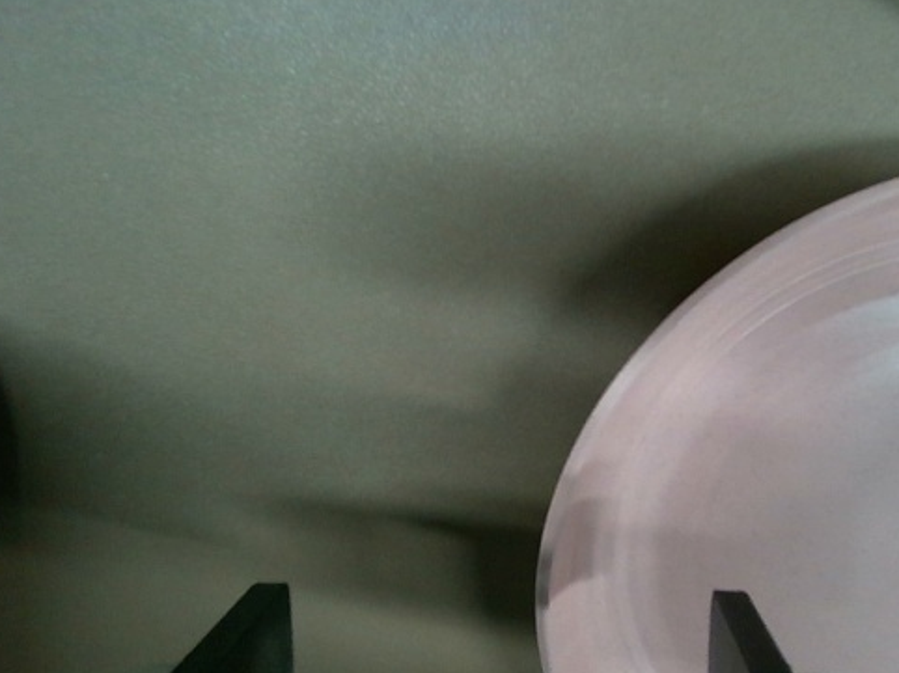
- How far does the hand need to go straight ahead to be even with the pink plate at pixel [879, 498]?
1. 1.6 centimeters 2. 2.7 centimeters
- 1
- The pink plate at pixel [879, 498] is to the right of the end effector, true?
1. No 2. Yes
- 2
